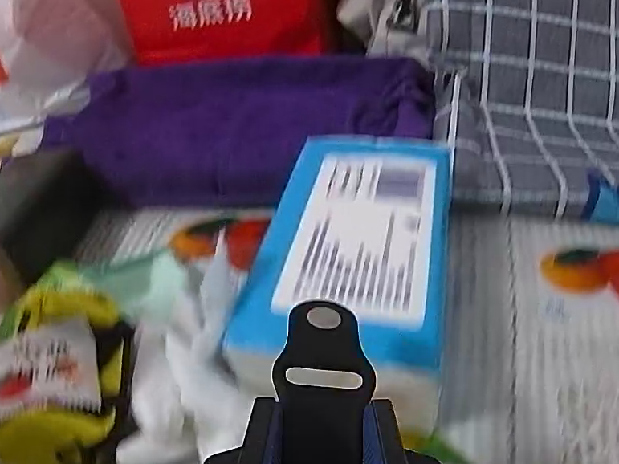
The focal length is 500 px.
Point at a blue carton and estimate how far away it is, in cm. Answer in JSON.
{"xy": [353, 254], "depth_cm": 22.0}
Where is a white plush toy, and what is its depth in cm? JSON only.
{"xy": [173, 400], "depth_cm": 20.7}
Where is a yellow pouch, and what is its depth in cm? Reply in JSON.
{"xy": [56, 409], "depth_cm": 19.1}
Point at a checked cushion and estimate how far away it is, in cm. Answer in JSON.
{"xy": [562, 6], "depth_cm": 33.3}
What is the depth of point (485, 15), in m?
0.347
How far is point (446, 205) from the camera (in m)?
0.244
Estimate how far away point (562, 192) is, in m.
0.290
